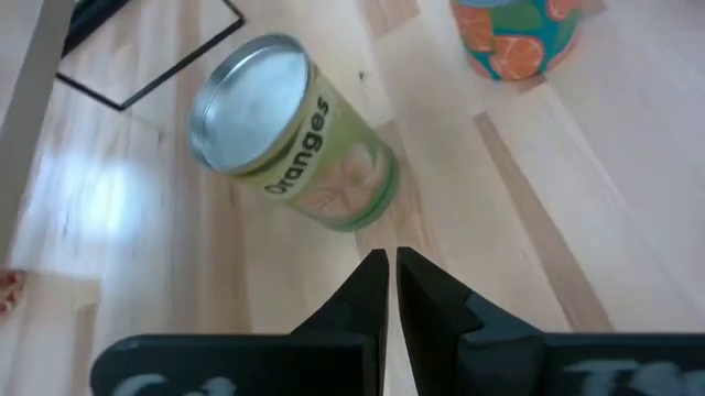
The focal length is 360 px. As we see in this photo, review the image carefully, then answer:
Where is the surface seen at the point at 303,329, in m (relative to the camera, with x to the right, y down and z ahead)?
(-0.009, 0.022, 0.061)

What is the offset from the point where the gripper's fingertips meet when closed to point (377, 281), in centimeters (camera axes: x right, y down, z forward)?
(-0.5, -0.1, -2.8)

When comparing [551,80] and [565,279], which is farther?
[551,80]

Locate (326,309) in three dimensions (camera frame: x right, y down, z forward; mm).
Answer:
(-6, 20, 68)

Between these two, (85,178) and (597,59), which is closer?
(597,59)

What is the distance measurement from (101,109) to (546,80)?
1.662 feet

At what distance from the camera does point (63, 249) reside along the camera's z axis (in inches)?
15.08

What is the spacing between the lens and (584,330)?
151 mm

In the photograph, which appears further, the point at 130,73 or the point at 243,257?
the point at 130,73

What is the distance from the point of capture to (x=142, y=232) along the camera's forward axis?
0.322 meters

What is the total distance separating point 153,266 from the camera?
0.299 metres

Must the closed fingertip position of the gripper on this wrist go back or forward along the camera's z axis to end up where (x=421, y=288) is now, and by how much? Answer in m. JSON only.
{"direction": "back", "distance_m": 0.032}

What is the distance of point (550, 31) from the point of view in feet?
0.561

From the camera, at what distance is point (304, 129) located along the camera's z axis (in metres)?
0.144

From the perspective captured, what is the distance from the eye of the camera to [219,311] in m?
0.248

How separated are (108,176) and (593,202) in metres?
0.443

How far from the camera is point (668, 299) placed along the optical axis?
142mm

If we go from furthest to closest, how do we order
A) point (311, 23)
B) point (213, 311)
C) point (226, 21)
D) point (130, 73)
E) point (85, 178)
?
point (130, 73), point (85, 178), point (226, 21), point (311, 23), point (213, 311)

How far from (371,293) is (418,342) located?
0.060ft

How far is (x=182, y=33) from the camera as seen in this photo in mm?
417

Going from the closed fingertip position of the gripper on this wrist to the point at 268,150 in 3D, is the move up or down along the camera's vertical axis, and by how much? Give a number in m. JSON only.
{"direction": "up", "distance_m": 0.039}

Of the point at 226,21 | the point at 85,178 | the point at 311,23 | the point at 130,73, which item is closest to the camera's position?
the point at 311,23

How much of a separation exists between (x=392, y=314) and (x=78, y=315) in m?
0.312

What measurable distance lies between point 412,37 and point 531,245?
0.537 feet

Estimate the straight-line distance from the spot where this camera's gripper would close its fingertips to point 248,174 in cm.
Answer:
7.2

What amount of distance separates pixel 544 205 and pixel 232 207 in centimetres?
21.5

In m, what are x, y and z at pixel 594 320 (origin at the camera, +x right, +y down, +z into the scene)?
(0.101, 0.051, 0.150)
